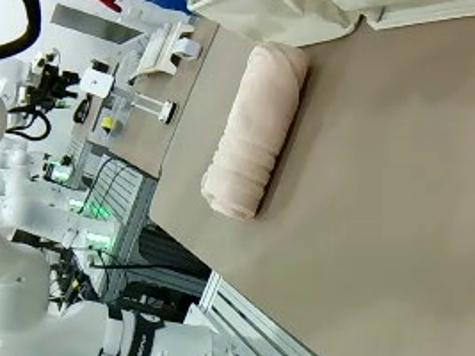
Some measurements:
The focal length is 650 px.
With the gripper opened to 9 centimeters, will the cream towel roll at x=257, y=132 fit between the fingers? Yes.
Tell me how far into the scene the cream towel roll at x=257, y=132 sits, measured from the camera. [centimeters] 73.9 centimeters.
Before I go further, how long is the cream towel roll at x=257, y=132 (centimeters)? 21.2 centimeters.
